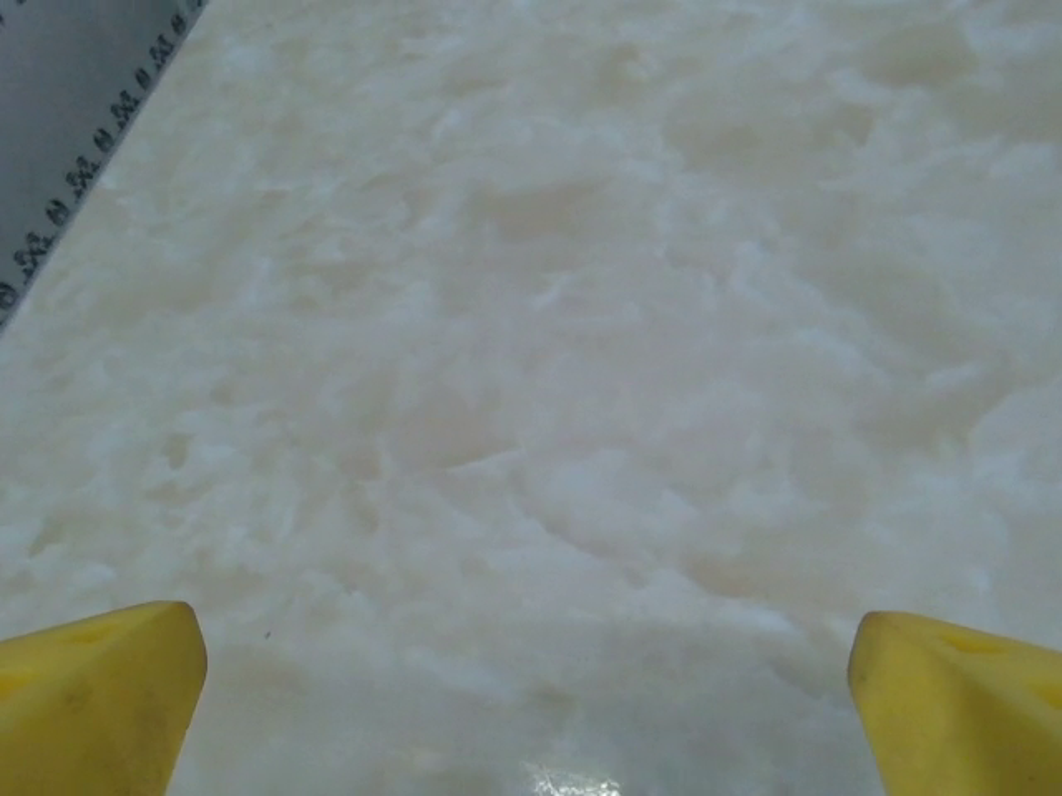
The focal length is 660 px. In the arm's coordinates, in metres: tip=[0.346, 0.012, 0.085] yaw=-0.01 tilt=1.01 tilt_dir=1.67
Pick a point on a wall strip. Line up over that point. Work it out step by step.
Wall strip: pixel (75, 100)
Spot straight below the gripper: (576, 703)
Offset right in the picture ~ -0.265 m
Offset up in the picture ~ 0.308 m
Picture right, in the arm's axes = (cos(yaw), sin(yaw)) = (cos(-0.01), sin(-0.01)) = (1.000, -0.010)
Picture up, in the arm's axes = (-sin(yaw), cos(yaw)) = (0.010, 1.000)
Move = offset right * picture right + offset up * picture up = -0.265 * (1.000, -0.010) + 0.308 * (0.010, 1.000) = (-0.262, 0.311) m
New position = tip + move = (0.346, 0.012) + (-0.262, 0.311) = (0.084, 0.323) m
Distance to move = sqrt((-0.262)**2 + 0.311**2) = 0.407 m
Lined up already (within 0.02 m)? 0.407 >= 0.02, so no
